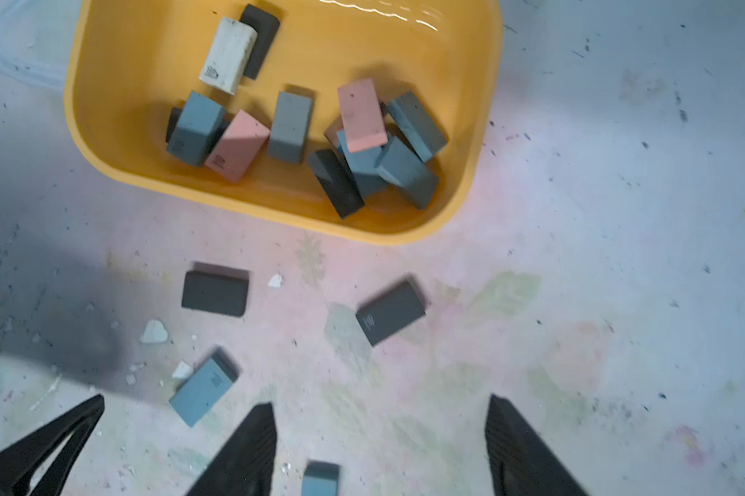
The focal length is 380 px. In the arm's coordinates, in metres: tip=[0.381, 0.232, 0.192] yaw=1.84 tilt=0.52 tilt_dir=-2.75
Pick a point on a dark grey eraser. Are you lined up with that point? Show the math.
Dark grey eraser: pixel (398, 307)
Spot straight below the gripper: (389, 291)
Offset right in the picture ≈ 0.007 m
Offset up in the picture ≈ -0.010 m
Picture right, in the arm's axes = (cos(yaw), sin(yaw)) = (cos(1.84), sin(1.84)) = (-0.266, 0.964)
Picture up, in the arm's axes = (-sin(yaw), cos(yaw)) = (-0.964, -0.266)
Move = offset right * picture right + offset up * picture up = 0.007 * (-0.266, 0.964) + (-0.010) * (-0.964, -0.266) = (0.008, 0.009) m
Target = tip + move = (0.381, 0.232) + (0.008, 0.009) = (0.389, 0.241) m
Distance to move = sqrt(0.008^2 + 0.009^2) = 0.012 m
Lined up (within 0.02 m)? 0.012 < 0.02, so yes
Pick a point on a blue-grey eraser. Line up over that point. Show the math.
Blue-grey eraser: pixel (417, 125)
Spot straight below the gripper: (389, 291)
Offset right in the picture ≈ 0.019 m
Offset up in the picture ≈ 0.107 m
Picture right, in the arm's axes = (cos(yaw), sin(yaw)) = (cos(1.84), sin(1.84)) = (-0.266, 0.964)
Picture up, in the arm's axes = (-sin(yaw), cos(yaw)) = (-0.964, -0.266)
Move = offset right * picture right + offset up * picture up = 0.019 * (-0.266, 0.964) + 0.107 * (-0.964, -0.266) = (-0.108, -0.010) m
Target = tip + move = (0.381, 0.232) + (-0.108, -0.010) = (0.273, 0.222) m
Distance to move = sqrt((-0.108)^2 + (-0.010)^2) = 0.108 m
Lined up before moving (within 0.02 m)? 0.108 >= 0.02, so no
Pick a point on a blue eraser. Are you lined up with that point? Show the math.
Blue eraser: pixel (361, 160)
Spot straight below the gripper: (389, 291)
Offset right in the picture ≈ -0.018 m
Offset up in the picture ≈ 0.084 m
Picture right, in the arm's axes = (cos(yaw), sin(yaw)) = (cos(1.84), sin(1.84)) = (-0.266, 0.964)
Picture up, in the arm's axes = (-sin(yaw), cos(yaw)) = (-0.964, -0.266)
Move = offset right * picture right + offset up * picture up = -0.018 * (-0.266, 0.964) + 0.084 * (-0.964, -0.266) = (-0.076, -0.040) m
Target = tip + move = (0.381, 0.232) + (-0.076, -0.040) = (0.305, 0.192) m
Distance to move = sqrt((-0.076)^2 + (-0.040)^2) = 0.086 m
Lined up (within 0.02 m)? 0.086 >= 0.02, so no
